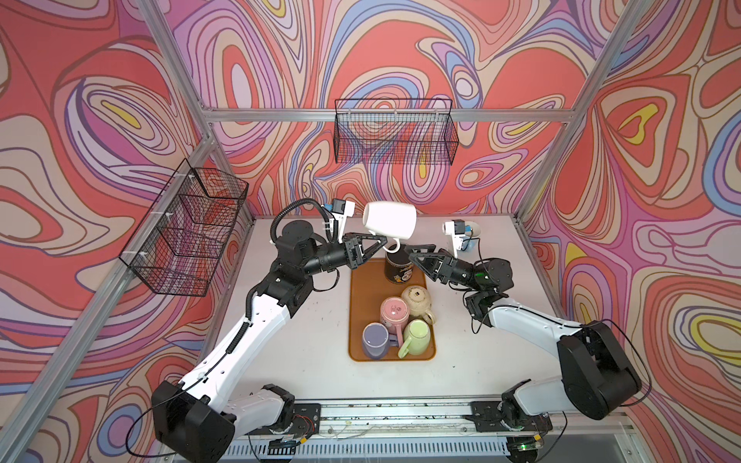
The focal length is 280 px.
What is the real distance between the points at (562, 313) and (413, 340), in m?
0.592
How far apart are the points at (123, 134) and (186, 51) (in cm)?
32.2
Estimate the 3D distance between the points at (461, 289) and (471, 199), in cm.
63.7
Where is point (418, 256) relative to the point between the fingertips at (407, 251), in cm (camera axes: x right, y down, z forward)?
1.9, 0.9, -4.0
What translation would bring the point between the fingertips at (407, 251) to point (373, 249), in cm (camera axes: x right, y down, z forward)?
-8.1, -0.6, -5.2
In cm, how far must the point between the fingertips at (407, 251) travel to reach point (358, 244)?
13.7
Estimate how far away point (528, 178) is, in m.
1.129
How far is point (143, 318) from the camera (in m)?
0.695
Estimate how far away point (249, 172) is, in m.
1.094
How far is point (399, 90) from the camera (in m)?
0.886
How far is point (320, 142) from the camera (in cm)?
101.0
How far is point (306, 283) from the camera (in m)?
0.539
